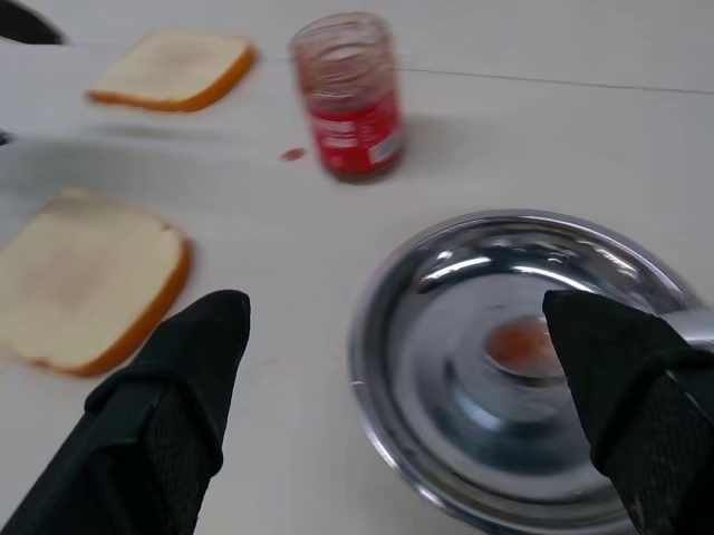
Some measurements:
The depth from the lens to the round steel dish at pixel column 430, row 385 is 7.7 inches.
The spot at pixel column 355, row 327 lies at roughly 8.0 inches from the camera.
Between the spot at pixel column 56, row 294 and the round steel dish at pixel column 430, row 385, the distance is 8.9 inches.
